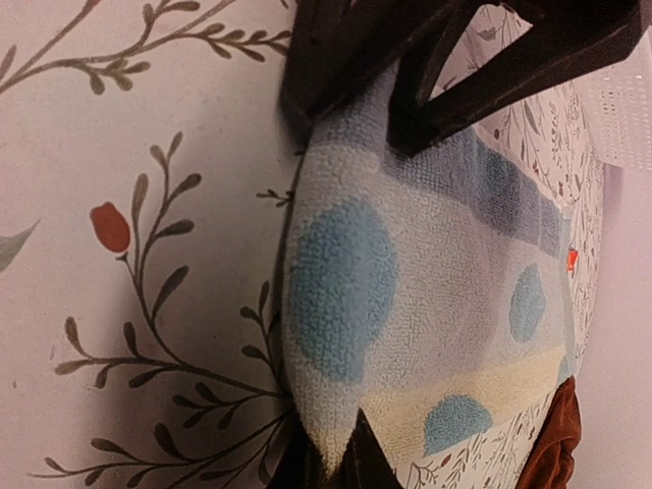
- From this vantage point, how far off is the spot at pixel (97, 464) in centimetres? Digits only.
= 5.6
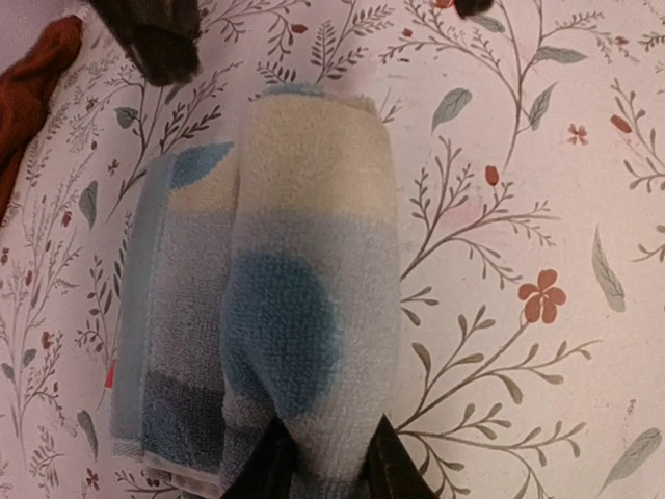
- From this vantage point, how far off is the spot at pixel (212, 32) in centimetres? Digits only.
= 19.3
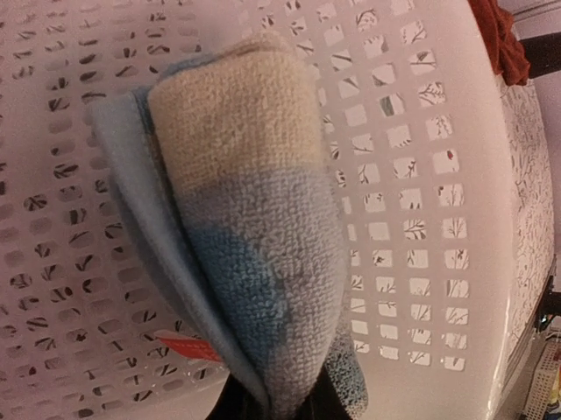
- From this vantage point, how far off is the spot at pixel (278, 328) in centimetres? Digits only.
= 6.4
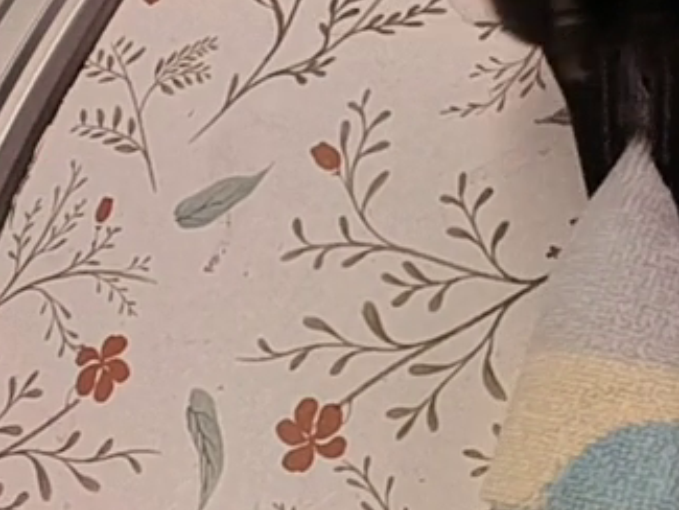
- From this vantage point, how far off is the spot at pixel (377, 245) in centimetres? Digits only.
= 18.7
